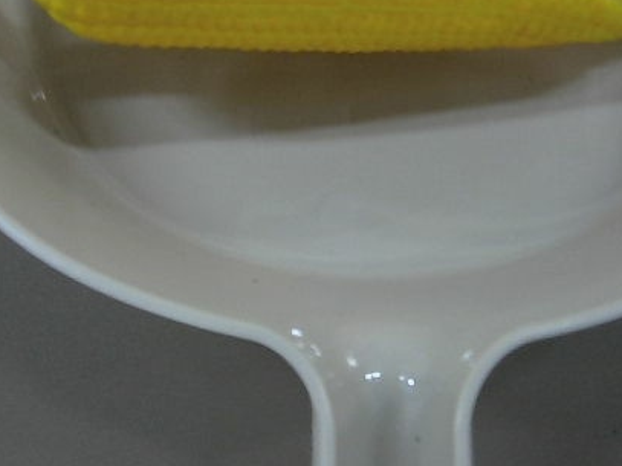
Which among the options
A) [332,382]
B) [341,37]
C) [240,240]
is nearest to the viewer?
[332,382]

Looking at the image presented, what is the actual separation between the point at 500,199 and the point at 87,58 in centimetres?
11.8

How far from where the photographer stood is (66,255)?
13.8 cm

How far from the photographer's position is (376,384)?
14.6cm

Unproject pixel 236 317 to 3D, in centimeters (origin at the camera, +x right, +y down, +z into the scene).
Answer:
(-1.5, 1.7, 14.5)

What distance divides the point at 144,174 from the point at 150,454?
8.1 cm

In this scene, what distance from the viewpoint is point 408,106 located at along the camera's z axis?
7.70 inches

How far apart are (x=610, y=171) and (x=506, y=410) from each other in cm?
7.4

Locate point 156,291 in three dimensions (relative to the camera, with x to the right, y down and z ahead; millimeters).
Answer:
(-31, 12, 142)

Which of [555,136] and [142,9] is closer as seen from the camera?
[142,9]

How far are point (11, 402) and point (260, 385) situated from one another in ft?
0.238

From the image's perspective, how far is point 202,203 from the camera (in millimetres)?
193

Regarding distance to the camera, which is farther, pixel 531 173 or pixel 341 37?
pixel 531 173

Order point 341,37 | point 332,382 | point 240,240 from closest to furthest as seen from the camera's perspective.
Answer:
1. point 332,382
2. point 341,37
3. point 240,240

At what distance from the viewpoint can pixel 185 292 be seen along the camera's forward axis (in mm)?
150

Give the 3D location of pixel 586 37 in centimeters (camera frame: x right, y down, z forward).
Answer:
(6.6, -4.7, 17.2)

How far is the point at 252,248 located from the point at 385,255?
3.6 cm

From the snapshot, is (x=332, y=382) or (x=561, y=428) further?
(x=561, y=428)

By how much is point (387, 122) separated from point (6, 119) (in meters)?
0.096

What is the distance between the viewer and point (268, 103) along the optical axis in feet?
0.644

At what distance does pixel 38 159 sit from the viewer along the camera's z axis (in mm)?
173

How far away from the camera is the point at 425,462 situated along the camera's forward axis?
0.140 metres

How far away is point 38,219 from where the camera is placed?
0.149 m
